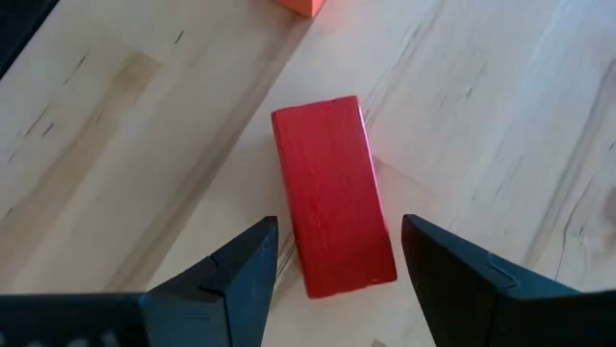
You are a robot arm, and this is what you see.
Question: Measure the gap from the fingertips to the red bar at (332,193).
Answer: 1.8 cm.

